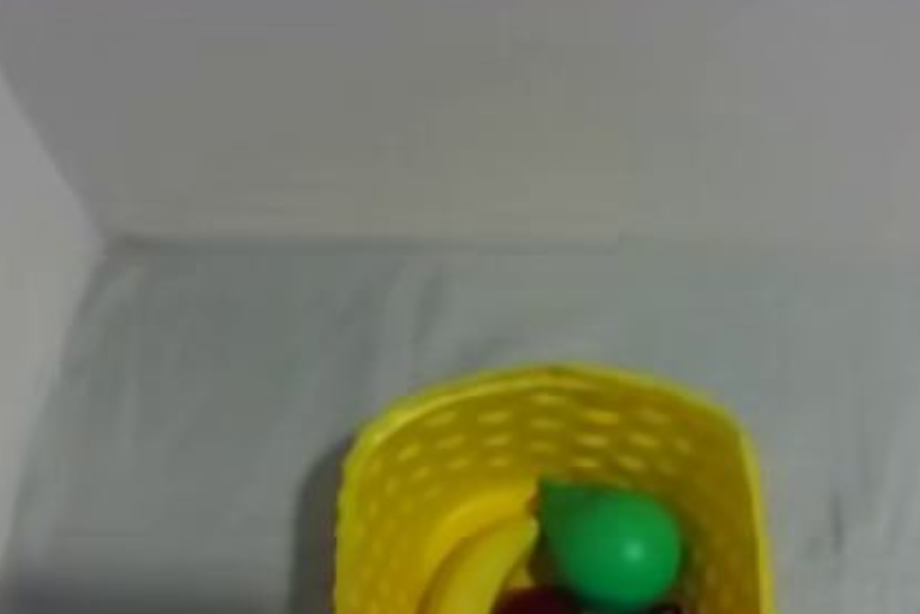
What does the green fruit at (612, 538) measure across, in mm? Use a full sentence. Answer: The green fruit at (612, 538) is approximately 67 mm in width.
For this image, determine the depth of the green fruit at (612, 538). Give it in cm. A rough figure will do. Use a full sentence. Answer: The range from the camera to the green fruit at (612, 538) is 40 cm.
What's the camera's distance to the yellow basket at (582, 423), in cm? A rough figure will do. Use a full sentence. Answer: The yellow basket at (582, 423) sits 41 cm from the camera.
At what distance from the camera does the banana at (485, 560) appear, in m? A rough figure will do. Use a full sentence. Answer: In camera coordinates, the banana at (485, 560) has a depth of 0.44 m.
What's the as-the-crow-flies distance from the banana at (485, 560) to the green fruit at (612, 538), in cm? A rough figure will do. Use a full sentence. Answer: The real-world distance between the banana at (485, 560) and the green fruit at (612, 538) is approximately 7 cm.
